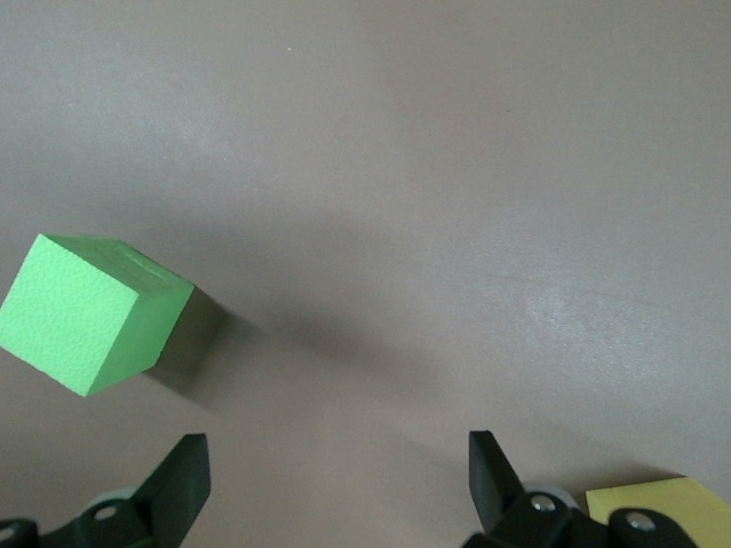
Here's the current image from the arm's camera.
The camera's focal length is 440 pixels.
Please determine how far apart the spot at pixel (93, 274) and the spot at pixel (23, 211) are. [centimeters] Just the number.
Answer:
11.4
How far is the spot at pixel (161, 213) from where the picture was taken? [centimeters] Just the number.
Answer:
27.6
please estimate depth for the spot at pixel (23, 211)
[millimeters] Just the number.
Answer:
283
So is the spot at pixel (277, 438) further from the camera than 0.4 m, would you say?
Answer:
No
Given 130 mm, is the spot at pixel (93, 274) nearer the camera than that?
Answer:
No
